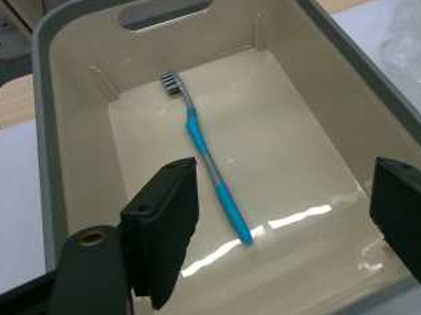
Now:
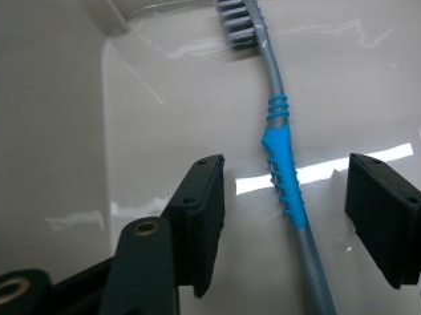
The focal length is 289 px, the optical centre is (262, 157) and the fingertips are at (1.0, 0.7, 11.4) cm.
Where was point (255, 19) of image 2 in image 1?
[176, 80]
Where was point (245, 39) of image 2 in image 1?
[173, 89]
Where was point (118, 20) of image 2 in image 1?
[114, 93]
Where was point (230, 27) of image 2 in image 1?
[166, 85]
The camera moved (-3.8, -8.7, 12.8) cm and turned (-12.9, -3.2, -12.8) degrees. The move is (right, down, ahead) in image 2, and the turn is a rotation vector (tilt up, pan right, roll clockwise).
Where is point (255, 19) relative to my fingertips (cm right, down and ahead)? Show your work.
In image 1: (176, 80)
Lens distortion: small
Corrected for the turn = (176, 80) rotated by (12.9, 3.2, 12.8) degrees = (214, -11)
Disparity in x = 214 - 255 = -41 px
Pixels from centre = 214 - 262 = -48 px
Depth = (focal length × move right - pixels from centre × move ahead) / disparity = (289 × (-3.8) - (-48) × 12.8) / (-41) = (-1098.2 - (-614.4)) / (-41) = -483.8 / (-41) = 11.8 cm
Right of the camera = (x - centre x) × depth / focal length = (255 - 262) × 11.8 / 289 = -0.3 cm
Down from the camera = (y - centre y) × depth / focal length = (19 - 157) × 11.8 / 289 = -5.6 cm
Offset = (right, down, depth) - fingertips = (-0.3, -5.6, 11.8) - (1.0, 0.7, 11.4) = (-1.3, -6.3, 0.4) cm
Would closing now pinch that exact spot? no
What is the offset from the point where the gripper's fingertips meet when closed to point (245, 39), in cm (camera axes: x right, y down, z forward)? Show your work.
In image 1: (173, 89)
Lens distortion: small
Corrected for the turn = (173, 89) rotated by (12.9, 3.2, 12.8) degrees = (209, -1)
Disparity in y = -1 - 39 = -40 px
Pixels from centre = -1 - 157 = -158 px
Depth = (focal length × move down - pixels from centre × move ahead) / disparity = (289 × (-8.7) - (-158) × 12.8) / (-40) = (-2514.3 - (-2022.4)) / (-40) = -491.9 / (-40) = 12.3 cm
Right of the camera = (x - centre x) × depth / focal length = (245 - 262) × 12.3 / 289 = -0.7 cm
Down from the camera = (y - centre y) × depth / focal length = (39 - 157) × 12.3 / 289 = -5.0 cm
Offset = (right, down, depth) - fingertips = (-0.7, -5.0, 12.3) - (1.0, 0.7, 11.4) = (-1.7, -5.7, 0.9) cm
Would closing now pinch that exact spot? no
